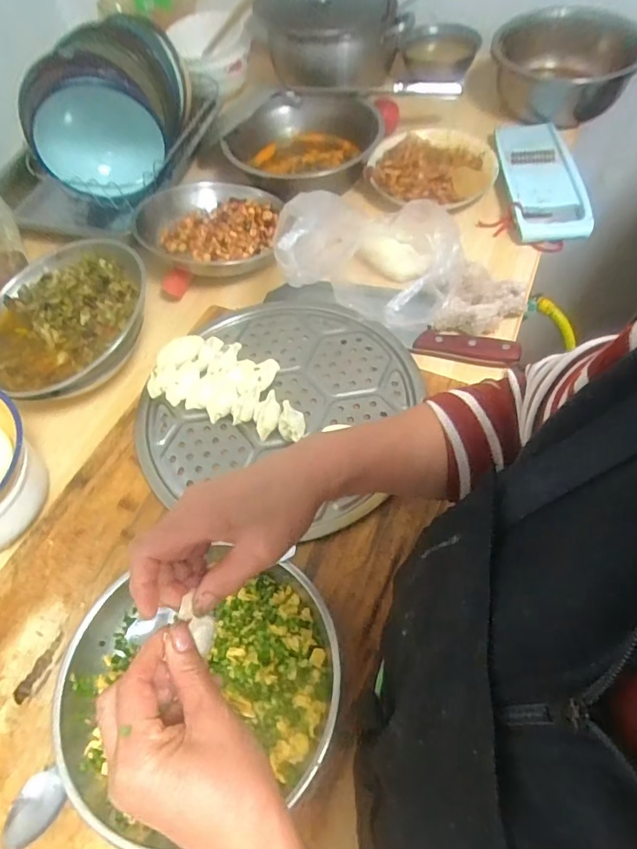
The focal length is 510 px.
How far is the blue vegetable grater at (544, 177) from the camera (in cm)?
76.3
